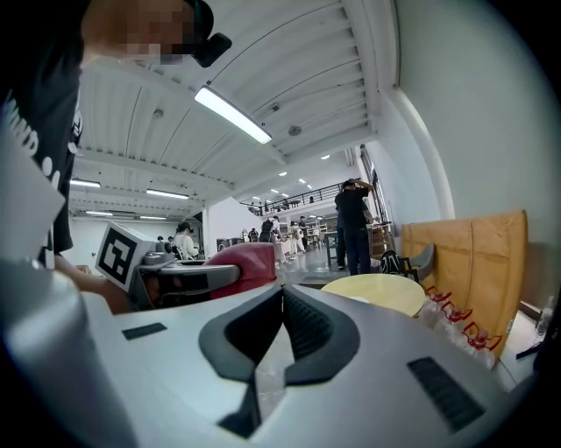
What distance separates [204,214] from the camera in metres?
4.630

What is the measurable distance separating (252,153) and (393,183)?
285.2 cm

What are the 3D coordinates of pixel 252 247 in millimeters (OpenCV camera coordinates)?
(-46, 43, 197)

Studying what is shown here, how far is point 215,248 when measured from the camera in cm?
452.3

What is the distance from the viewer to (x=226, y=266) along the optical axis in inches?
6.32

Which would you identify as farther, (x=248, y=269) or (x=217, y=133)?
(x=217, y=133)

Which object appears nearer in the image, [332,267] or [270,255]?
[270,255]

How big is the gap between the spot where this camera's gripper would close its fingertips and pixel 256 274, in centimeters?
8.4

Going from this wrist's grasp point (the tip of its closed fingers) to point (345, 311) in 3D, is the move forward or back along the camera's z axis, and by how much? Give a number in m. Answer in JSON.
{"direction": "back", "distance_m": 0.047}

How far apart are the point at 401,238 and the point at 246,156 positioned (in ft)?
11.036

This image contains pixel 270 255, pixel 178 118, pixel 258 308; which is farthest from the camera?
pixel 178 118

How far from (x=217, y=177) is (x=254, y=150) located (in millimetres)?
1433

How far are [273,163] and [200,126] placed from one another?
1.799m

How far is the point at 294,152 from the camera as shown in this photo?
2.772 metres

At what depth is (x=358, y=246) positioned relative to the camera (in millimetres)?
1850

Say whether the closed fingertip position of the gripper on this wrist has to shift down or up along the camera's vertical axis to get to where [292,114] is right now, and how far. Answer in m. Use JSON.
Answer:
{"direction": "up", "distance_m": 1.714}

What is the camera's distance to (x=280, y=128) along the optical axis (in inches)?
79.94

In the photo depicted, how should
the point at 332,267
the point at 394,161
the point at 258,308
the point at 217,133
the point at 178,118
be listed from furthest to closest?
the point at 332,267
the point at 217,133
the point at 394,161
the point at 178,118
the point at 258,308

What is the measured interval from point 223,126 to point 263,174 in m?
1.583

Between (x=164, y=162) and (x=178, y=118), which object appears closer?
(x=178, y=118)

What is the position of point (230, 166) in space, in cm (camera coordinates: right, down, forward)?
(-127.0, -128.5, 296.1)

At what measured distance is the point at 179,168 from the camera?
249.5cm

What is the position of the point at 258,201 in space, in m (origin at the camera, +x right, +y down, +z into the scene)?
(-1.004, -0.736, 5.402)

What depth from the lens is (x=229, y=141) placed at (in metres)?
2.125

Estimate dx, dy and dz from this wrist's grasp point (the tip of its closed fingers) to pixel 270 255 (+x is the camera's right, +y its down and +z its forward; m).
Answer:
(-0.012, 0.005, 0.101)

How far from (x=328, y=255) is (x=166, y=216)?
239.60 inches

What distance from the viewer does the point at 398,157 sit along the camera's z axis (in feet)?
4.636
